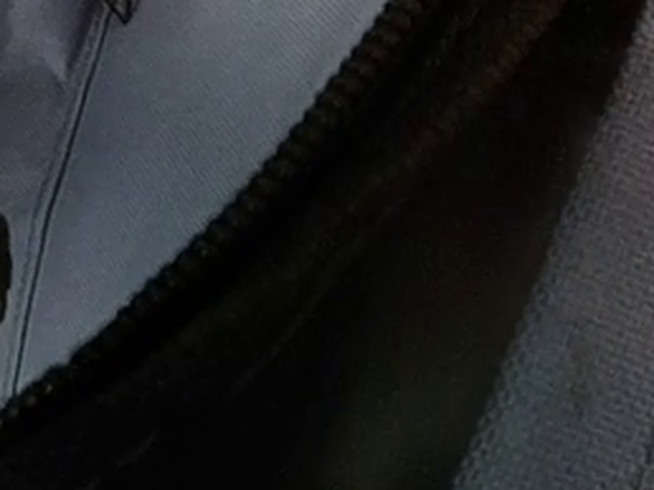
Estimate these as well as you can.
The spot at pixel (39,3) farther than the spot at pixel (564,394) by, in cm? No need to be exact. Digits only. Answer: 13
Where along the depth axis is the spot at pixel (599,300), counting from the camera, in cm? No need to be exact. Digits only. Answer: 8
What distance separates the spot at pixel (564,445) from the camera, in cm? No need to be exact. Digits only. Answer: 8
